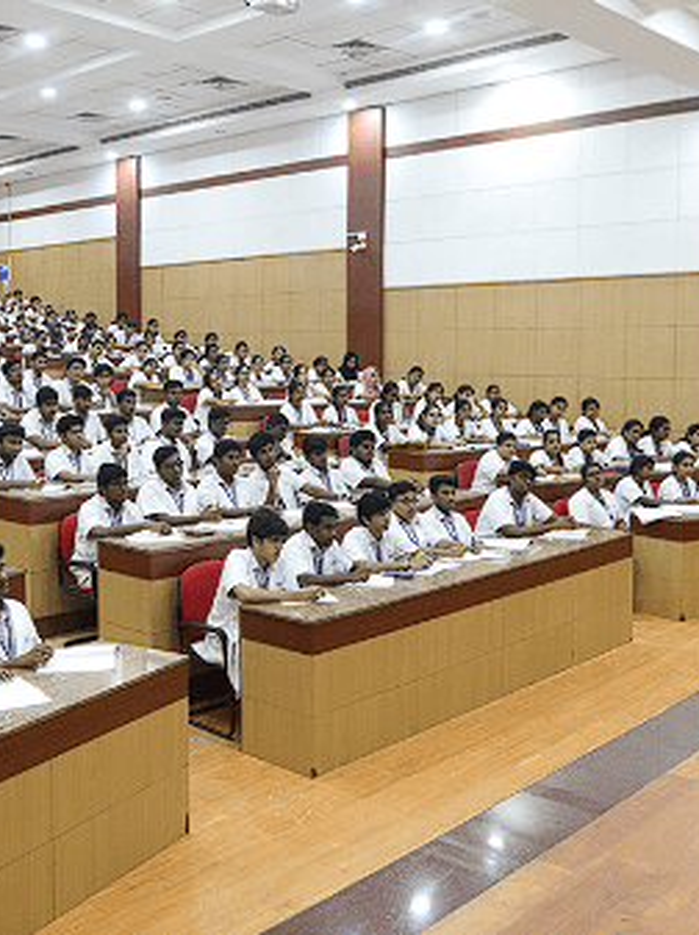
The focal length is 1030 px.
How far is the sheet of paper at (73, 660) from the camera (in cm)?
426.6
